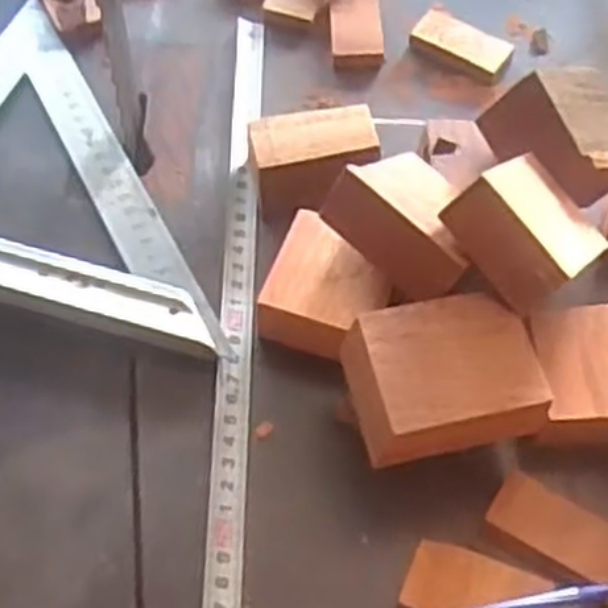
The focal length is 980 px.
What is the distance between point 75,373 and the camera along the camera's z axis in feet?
1.434

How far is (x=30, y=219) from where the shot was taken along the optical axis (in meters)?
0.482

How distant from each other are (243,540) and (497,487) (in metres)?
0.107

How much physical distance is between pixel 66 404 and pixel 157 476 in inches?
2.13

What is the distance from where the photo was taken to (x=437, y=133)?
1.560 ft

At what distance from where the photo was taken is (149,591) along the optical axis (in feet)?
1.267

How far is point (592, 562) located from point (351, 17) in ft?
1.074

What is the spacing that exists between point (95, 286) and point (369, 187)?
0.135 meters

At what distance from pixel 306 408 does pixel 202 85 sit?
0.200m

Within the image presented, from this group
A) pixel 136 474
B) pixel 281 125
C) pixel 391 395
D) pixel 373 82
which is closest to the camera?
pixel 391 395

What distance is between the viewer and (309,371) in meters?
0.446

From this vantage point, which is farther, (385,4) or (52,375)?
(385,4)

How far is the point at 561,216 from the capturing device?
404mm

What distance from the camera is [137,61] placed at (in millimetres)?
544

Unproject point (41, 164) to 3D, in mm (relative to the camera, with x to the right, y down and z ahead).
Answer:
(-132, -71, 501)

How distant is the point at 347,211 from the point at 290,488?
0.389 ft

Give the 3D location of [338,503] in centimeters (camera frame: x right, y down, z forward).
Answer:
(1.4, 8.3, 40.9)

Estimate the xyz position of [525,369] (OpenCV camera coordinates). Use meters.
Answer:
(0.086, 0.026, 0.377)

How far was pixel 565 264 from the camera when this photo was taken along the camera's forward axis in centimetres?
37.7

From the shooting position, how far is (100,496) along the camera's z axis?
40.9cm

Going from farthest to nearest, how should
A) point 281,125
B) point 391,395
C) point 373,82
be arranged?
point 373,82
point 281,125
point 391,395

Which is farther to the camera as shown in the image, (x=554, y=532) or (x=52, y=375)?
(x=52, y=375)

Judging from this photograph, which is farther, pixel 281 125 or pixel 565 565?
pixel 281 125
